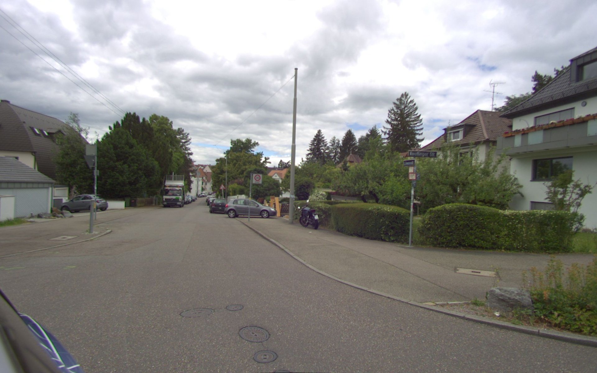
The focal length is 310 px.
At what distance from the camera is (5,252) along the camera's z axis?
7677 millimetres

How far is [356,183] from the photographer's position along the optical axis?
16725mm

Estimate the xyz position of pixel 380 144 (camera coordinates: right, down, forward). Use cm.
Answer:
(2065, -964, 7439)

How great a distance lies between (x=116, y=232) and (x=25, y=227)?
398 centimetres

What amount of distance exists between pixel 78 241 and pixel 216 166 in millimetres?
57667

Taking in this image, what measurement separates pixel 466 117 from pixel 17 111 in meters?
49.3

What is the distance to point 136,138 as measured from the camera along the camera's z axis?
41.2m

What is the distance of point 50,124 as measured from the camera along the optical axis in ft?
124

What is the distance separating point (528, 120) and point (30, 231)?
27803 mm

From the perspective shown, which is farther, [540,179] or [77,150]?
[77,150]

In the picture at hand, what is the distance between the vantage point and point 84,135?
3355cm

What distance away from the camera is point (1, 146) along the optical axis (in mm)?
31278

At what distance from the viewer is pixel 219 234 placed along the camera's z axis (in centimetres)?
1209

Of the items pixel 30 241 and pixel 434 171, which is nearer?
pixel 30 241

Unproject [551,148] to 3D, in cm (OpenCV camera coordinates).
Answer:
(1534, -215, 1847)

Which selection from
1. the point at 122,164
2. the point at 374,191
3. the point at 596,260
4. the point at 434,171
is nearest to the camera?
the point at 596,260

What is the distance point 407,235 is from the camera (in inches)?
403

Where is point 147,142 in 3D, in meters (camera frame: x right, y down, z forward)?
(-19.95, -5.69, 42.40)

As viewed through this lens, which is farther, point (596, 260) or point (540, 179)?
point (540, 179)

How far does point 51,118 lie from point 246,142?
39.5 m

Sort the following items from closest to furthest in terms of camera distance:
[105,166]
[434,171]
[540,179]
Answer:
[434,171]
[540,179]
[105,166]

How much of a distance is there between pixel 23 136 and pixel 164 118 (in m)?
41.6

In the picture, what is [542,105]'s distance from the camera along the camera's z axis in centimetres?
1970
